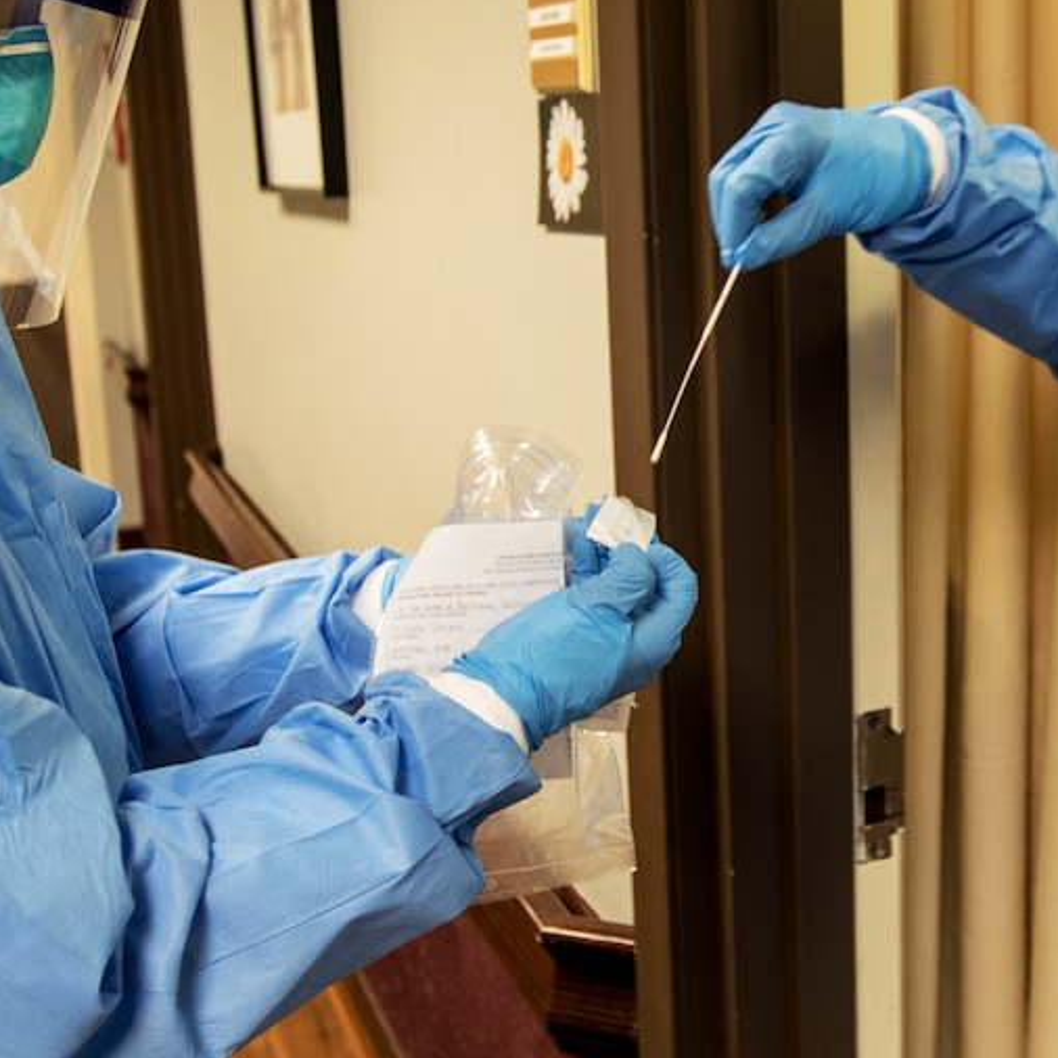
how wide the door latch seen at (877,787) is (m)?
0.032 metres

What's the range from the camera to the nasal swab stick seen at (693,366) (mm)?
1107 millimetres

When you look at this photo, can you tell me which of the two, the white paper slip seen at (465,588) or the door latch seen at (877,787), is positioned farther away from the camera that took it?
the door latch

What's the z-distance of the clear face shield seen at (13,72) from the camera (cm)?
84.6 centimetres

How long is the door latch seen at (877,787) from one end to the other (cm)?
10.0 centimetres

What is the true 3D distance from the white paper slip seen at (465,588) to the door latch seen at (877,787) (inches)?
14.1 inches

